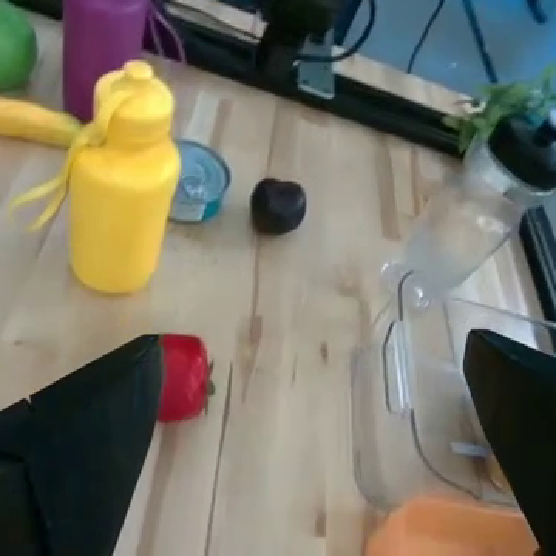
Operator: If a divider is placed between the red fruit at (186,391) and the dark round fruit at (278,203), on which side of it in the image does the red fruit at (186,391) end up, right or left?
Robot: Left.
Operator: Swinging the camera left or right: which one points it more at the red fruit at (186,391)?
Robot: Left.
